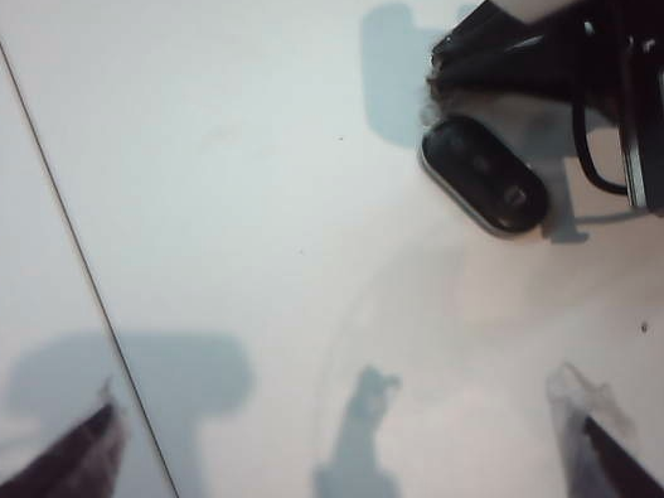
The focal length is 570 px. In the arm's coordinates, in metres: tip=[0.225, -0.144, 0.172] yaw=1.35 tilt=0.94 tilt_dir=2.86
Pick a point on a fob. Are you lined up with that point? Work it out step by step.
Fob: at (465, 158)
Spot straight below the gripper: (334, 446)
Offset right in the picture ~ 0.052 m
Offset up in the picture ~ 0.123 m
Picture right, in the arm's axes = (cos(yaw), sin(yaw)) = (cos(1.35), sin(1.35)) = (0.219, 0.976)
Picture up, in the arm's axes = (-sin(yaw), cos(yaw)) = (-0.976, 0.219)
Move = offset right * picture right + offset up * picture up = 0.052 * (0.219, 0.976) + 0.123 * (-0.976, 0.219) = (-0.109, 0.078) m
Goal = tip + move = (0.225, -0.144) + (-0.109, 0.078) = (0.116, -0.066) m
Distance to move = sqrt((-0.109)**2 + 0.078**2) = 0.134 m
Lined up (within 0.02 m)? 0.134 >= 0.02, so no
